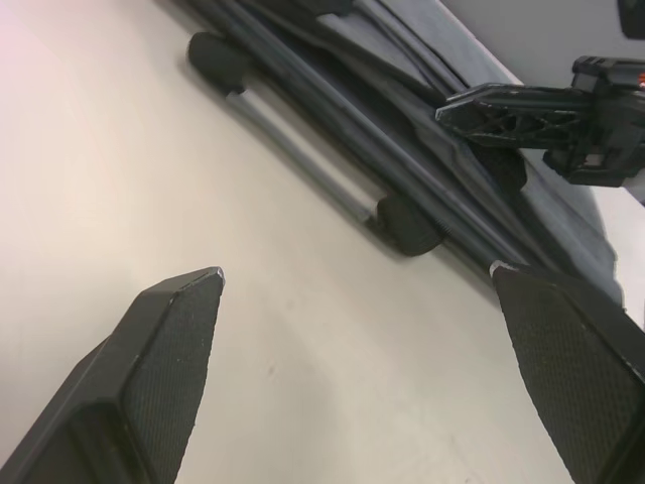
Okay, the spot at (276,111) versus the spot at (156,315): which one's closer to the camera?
The spot at (156,315).
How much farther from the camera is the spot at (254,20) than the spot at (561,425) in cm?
14.2 cm.
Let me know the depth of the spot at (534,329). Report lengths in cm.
8.1 cm.
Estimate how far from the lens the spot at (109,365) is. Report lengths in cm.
6.0 cm.
